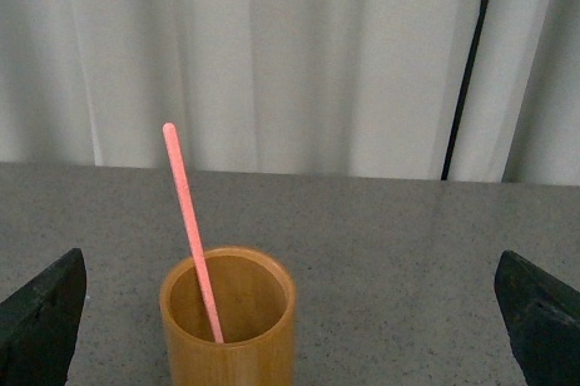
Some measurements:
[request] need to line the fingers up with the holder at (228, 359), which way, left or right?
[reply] left
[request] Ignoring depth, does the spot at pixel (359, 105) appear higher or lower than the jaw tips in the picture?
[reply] higher
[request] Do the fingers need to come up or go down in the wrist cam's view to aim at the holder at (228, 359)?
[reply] down
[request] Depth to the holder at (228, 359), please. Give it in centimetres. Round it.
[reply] 26
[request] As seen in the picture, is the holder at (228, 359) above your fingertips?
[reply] no
